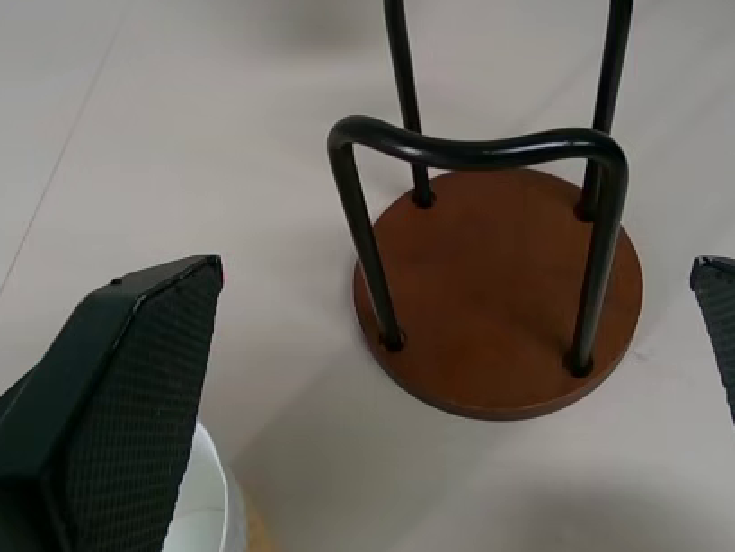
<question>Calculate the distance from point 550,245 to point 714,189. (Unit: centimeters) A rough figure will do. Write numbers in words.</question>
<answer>Seven centimetres.</answer>
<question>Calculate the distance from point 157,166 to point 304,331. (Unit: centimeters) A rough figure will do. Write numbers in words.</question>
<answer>Twelve centimetres.</answer>
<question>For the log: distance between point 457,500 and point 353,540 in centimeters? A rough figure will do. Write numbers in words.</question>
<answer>Four centimetres.</answer>
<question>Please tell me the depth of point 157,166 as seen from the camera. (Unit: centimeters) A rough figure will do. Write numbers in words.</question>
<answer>Thirty-three centimetres.</answer>
